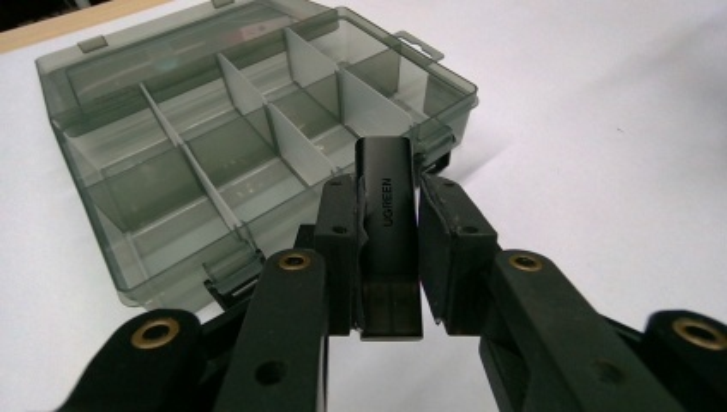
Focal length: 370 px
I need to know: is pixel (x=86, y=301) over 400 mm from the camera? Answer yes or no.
no
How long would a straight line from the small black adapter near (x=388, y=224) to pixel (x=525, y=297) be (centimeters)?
Around 4.0 cm.
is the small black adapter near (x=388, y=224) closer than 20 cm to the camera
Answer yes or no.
yes
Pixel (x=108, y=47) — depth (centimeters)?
Around 30.3 cm.
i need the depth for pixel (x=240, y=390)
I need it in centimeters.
I'd estimate 4.7 cm.
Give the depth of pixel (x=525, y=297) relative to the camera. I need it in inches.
The camera is 2.5 in from pixel (x=525, y=297).
